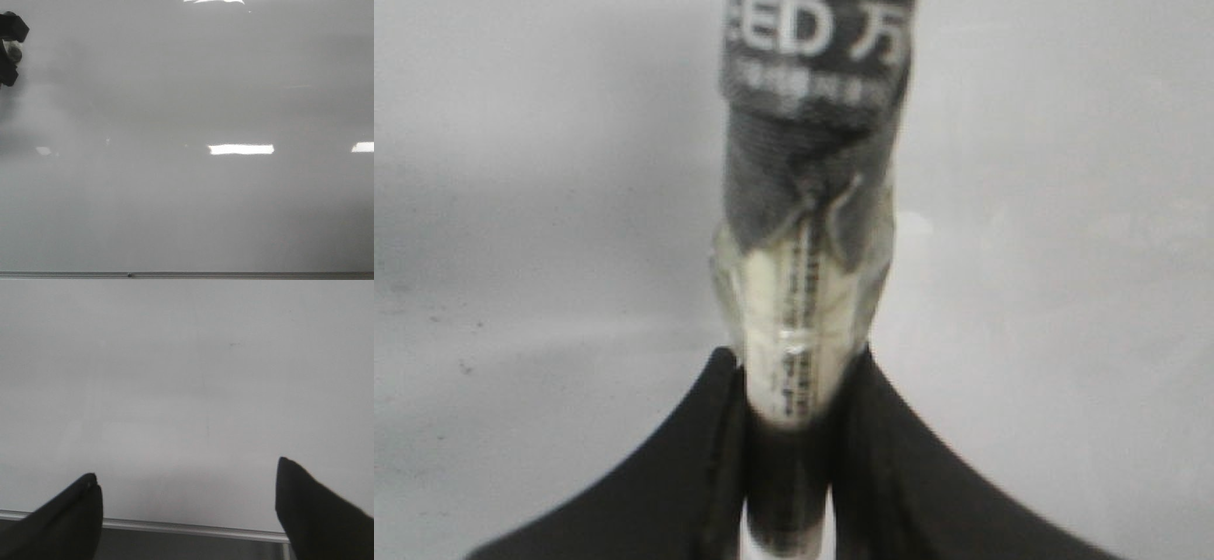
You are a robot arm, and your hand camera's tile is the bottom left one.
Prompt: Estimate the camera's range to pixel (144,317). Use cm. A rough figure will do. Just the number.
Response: 26

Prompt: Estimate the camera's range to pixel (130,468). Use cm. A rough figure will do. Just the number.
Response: 30

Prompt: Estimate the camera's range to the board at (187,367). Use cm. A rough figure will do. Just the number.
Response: 28

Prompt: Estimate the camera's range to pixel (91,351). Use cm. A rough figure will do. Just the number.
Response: 28

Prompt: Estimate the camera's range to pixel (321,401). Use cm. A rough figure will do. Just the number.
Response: 29

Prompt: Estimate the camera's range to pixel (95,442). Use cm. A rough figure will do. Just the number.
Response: 30

